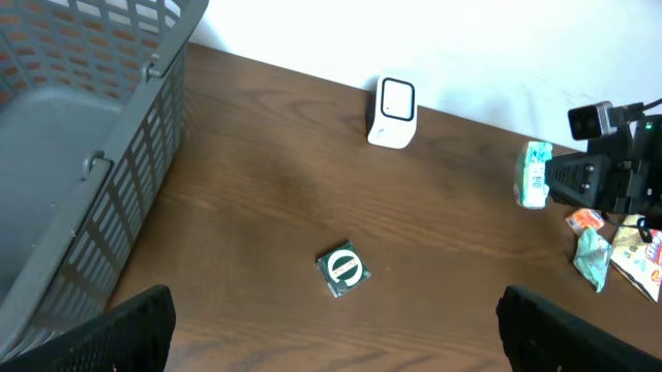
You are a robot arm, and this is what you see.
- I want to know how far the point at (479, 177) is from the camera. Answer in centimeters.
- Around 73 cm.
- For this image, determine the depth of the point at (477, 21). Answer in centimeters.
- The point at (477, 21) sits about 61 cm away.
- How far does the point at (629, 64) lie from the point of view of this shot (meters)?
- It's about 0.66 m away.
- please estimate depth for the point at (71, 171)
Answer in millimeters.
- Depth: 491 mm.
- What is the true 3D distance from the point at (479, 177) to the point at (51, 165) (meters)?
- About 0.77 m apart.
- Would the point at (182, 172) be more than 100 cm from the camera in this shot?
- No
